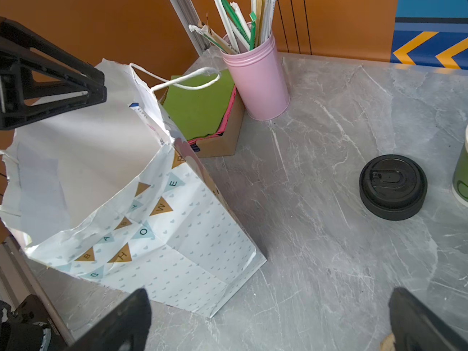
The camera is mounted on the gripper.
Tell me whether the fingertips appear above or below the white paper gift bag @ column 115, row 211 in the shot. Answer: below
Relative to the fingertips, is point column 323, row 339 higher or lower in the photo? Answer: lower
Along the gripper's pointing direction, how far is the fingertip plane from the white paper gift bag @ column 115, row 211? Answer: about 7.2cm
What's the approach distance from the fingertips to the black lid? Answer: about 22.5cm
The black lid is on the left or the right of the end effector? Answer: right
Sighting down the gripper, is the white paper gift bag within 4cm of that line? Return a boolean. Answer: false
